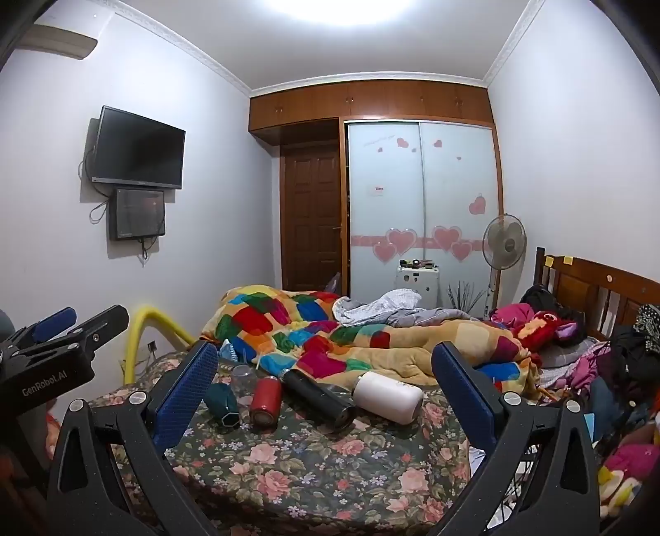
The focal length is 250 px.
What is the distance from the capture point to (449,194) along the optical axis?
6.771 feet

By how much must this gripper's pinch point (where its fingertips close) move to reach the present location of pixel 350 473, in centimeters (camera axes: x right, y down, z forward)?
(4.7, 30.8, 20.7)

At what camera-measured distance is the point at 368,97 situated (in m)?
2.043

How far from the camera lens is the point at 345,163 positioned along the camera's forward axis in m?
2.249

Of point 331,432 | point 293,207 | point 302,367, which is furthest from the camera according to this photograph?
point 293,207

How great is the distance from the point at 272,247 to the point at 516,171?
111.57 inches

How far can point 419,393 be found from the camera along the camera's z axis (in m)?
0.432

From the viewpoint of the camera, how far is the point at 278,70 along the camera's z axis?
6.247 feet

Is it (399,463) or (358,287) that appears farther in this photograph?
(358,287)

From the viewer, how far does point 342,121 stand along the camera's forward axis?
7.100ft

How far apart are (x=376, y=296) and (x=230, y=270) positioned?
1.411 m

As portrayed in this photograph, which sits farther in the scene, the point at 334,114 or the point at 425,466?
the point at 334,114

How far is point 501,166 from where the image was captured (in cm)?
183.3

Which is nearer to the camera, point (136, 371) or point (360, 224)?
point (136, 371)

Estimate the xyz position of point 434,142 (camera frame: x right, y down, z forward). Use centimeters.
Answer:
(106.2, -122.5, 200.3)

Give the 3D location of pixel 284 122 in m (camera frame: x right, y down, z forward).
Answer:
(-0.387, -1.560, 2.306)

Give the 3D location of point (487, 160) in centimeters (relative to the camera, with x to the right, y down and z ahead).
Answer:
(158.0, -107.3, 188.8)

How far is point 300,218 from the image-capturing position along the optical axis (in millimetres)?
3079

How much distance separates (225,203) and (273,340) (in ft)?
5.384

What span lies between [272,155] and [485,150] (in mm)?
2510

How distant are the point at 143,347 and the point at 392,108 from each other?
2829 millimetres

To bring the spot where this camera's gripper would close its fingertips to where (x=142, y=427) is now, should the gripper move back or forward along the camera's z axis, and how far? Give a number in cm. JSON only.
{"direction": "back", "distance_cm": 7.6}

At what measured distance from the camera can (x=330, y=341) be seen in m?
1.023

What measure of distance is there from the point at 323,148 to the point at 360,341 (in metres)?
2.602

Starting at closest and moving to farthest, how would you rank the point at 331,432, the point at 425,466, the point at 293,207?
1. the point at 425,466
2. the point at 331,432
3. the point at 293,207

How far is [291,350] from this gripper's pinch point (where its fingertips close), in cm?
93.6

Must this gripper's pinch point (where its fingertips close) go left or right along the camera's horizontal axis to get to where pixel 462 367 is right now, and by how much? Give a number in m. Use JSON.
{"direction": "right", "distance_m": 0.057}
